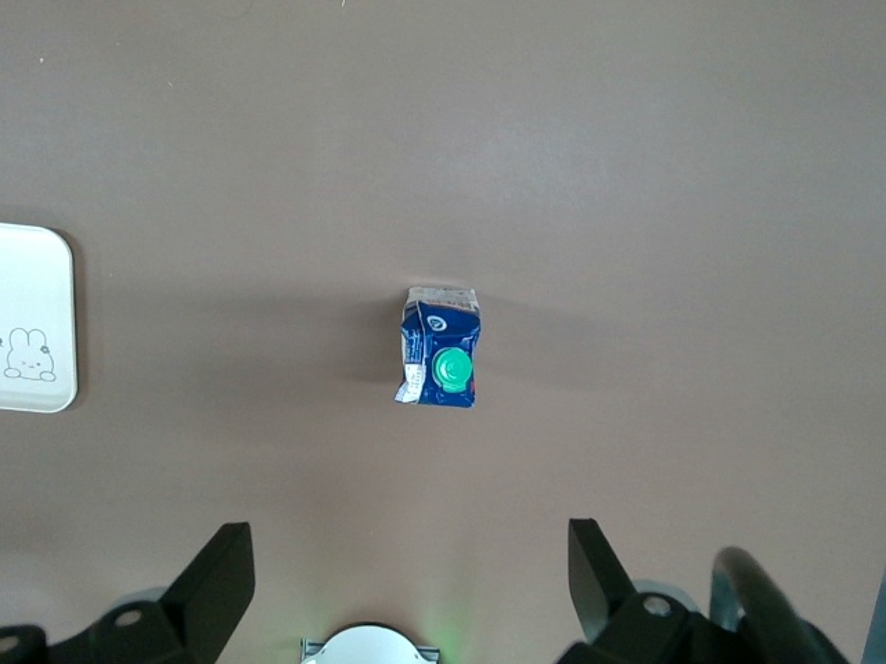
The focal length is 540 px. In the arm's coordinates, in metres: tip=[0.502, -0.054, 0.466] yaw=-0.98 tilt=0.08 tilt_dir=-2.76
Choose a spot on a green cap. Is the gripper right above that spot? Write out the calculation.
Green cap: at (453, 367)
Going straight down, the gripper lands at: (435, 341)
Error right in the picture ≈ 0.014 m
Error up in the picture ≈ -0.019 m
Picture right, in the arm's axes = (cos(yaw), sin(yaw)) = (cos(-0.98), sin(-0.98)) = (0.557, -0.830)
Picture up, in the arm's axes = (-sin(yaw), cos(yaw)) = (0.830, 0.557)
Move = error right * picture right + error up * picture up = 0.014 * (0.557, -0.830) + (-0.019) * (0.830, 0.557) = (-0.008, -0.022) m
Target = tip + move = (0.502, -0.054) + (-0.008, -0.022) = (0.494, -0.076) m
Length of the move = sqrt((-0.008)^2 + (-0.022)^2) = 0.023 m
Lined up (within 0.02 m)? 0.023 >= 0.02, so no
